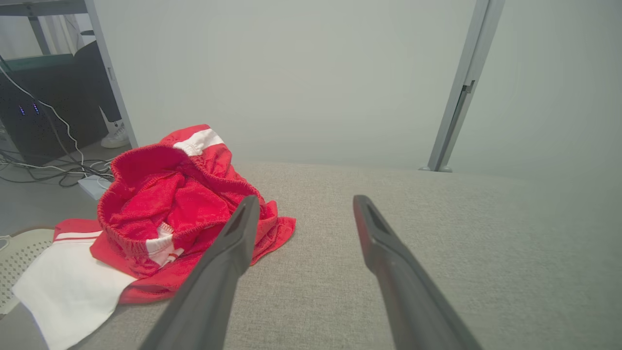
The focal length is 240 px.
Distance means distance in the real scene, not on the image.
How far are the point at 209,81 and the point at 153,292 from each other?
639 millimetres

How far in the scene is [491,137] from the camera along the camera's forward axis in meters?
0.716

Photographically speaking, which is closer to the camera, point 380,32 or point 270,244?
point 270,244

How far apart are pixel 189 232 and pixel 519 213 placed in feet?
1.428

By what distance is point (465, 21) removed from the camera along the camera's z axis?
1.862 feet

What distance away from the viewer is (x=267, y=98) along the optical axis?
2.301ft

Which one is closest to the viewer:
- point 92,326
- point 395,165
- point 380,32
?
point 92,326

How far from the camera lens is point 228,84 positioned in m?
0.688

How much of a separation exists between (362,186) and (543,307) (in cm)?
25.4

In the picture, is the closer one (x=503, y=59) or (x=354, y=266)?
(x=354, y=266)

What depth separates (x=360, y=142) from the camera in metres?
0.749

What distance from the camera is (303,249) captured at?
274mm

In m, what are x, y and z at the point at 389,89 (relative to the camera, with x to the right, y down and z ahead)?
(0.219, -0.271, 0.664)

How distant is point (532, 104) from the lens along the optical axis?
2.148ft

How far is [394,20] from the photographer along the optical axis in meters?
0.579

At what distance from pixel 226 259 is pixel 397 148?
0.755 meters

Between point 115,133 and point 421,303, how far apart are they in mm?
1999

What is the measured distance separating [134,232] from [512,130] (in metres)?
0.933

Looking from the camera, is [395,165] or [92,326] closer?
[92,326]

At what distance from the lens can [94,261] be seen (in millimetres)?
221

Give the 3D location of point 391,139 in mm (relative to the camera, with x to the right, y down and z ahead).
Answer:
(248, -145, 737)

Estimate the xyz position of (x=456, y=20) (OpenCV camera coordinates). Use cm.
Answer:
(35.6, -40.9, 56.8)

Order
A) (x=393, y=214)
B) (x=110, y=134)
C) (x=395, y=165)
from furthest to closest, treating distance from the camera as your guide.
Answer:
1. (x=110, y=134)
2. (x=395, y=165)
3. (x=393, y=214)
